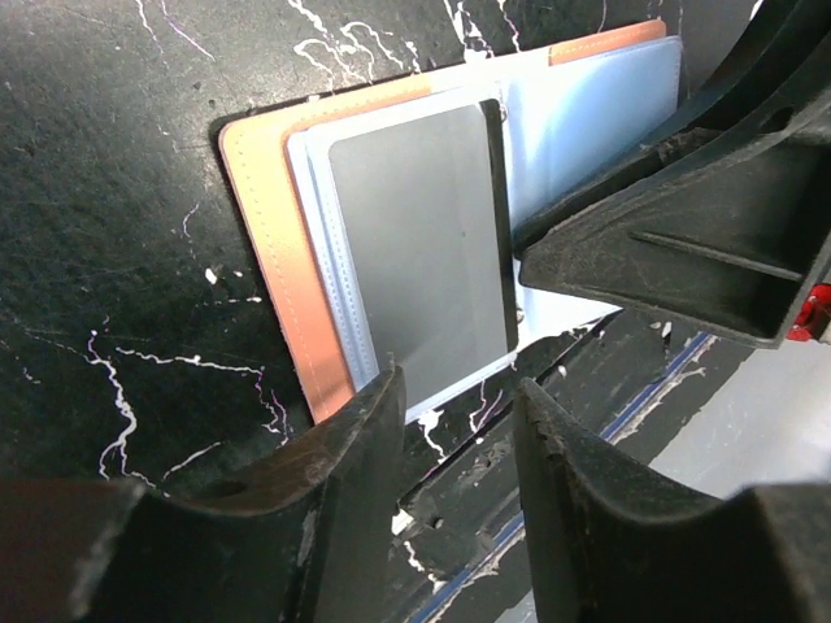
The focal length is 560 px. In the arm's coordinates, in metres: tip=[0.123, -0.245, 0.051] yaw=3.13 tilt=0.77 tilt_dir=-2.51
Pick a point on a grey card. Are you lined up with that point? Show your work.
Grey card: pixel (423, 247)
Spot straight below the gripper: (399, 345)
Gap right in the image ≈ 0.009 m
Gap up in the image ≈ 0.029 m
Image right, in the arm's axes = (cos(yaw), sin(yaw)) = (cos(3.13), sin(3.13)) = (-1.000, 0.012)
Image up, in the arm's axes = (-sin(yaw), cos(yaw)) = (-0.012, -1.000)
Move = gap right × image right + gap up × image up = 0.009 × (-1.000, 0.012) + 0.029 × (-0.012, -1.000) = (-0.009, -0.029) m
Goal = tip + move = (0.123, -0.245) + (-0.009, -0.029) = (0.114, -0.274) m
Length of the move = √((-0.009)² + (-0.029)²) = 0.030 m
Lined up (within 0.02 m)? 0.030 ≥ 0.02, so no
